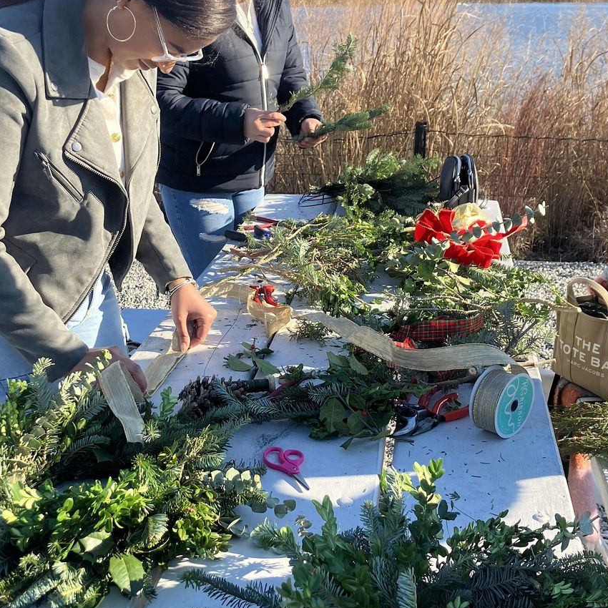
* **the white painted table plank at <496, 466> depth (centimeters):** 158
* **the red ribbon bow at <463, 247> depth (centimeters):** 208
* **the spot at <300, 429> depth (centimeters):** 167
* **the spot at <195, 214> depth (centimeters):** 254
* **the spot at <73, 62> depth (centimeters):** 154
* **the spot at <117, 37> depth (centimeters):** 157
